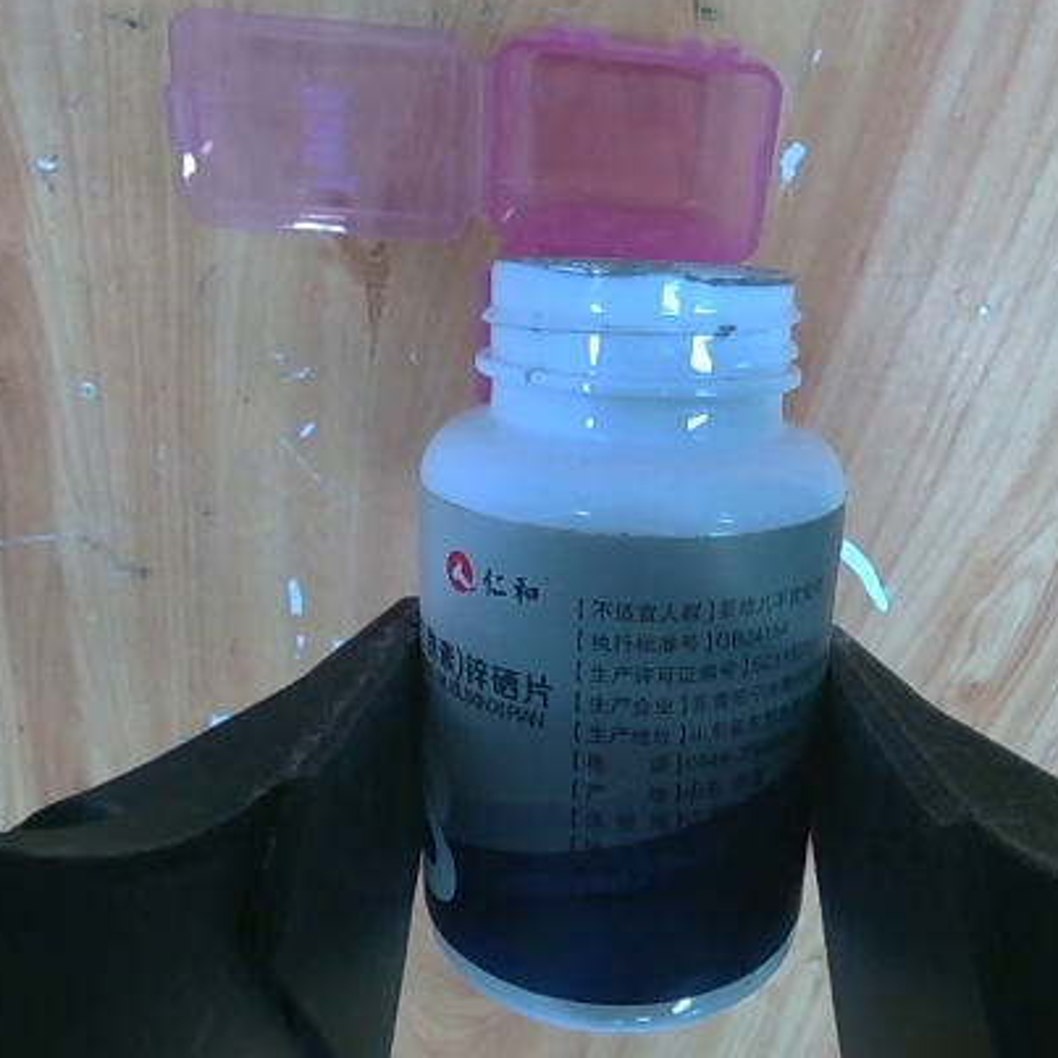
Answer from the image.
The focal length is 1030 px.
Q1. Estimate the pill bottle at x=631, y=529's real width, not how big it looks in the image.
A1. About 4.5 centimeters

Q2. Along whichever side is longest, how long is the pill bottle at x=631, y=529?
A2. About 8.5 centimeters

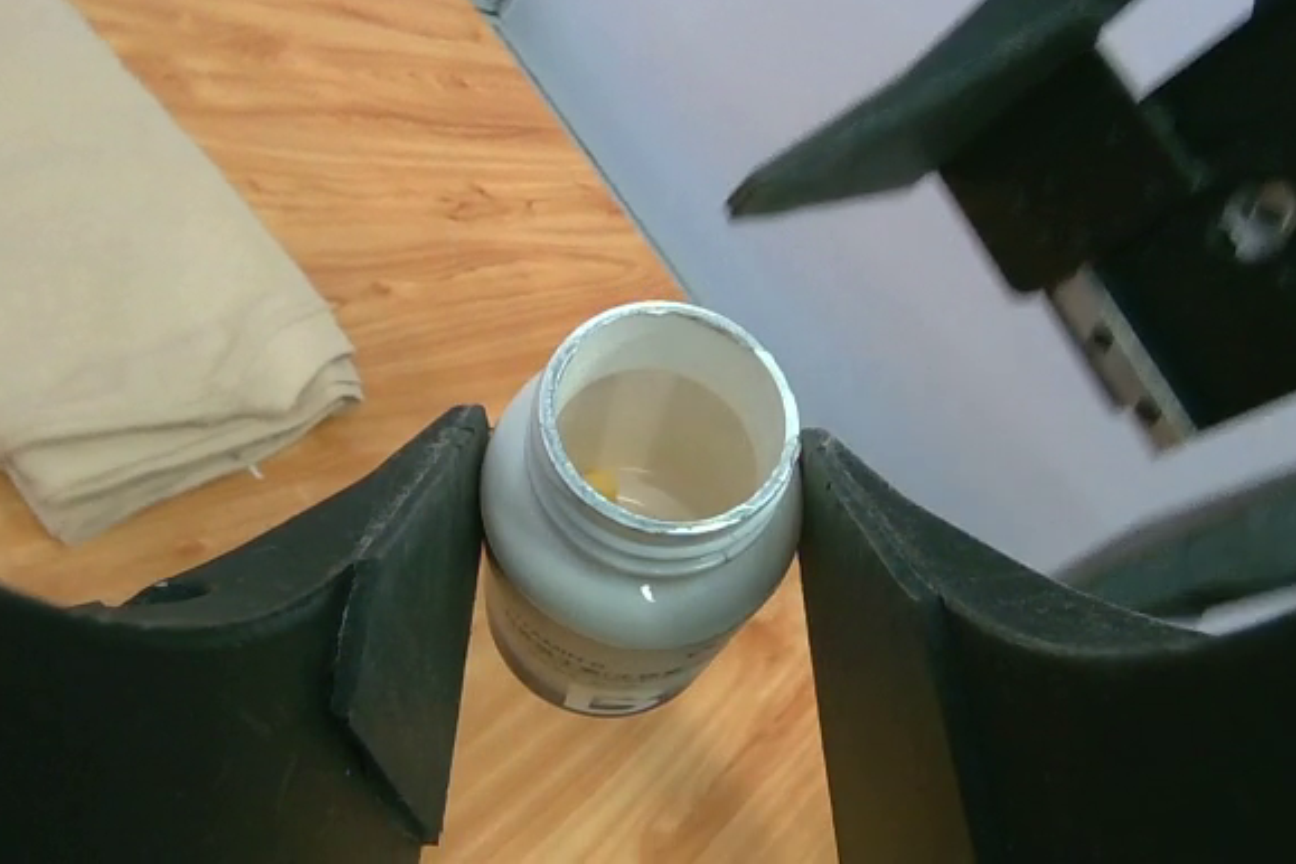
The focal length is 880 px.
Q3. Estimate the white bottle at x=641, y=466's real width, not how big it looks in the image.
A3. About 4.5 centimeters

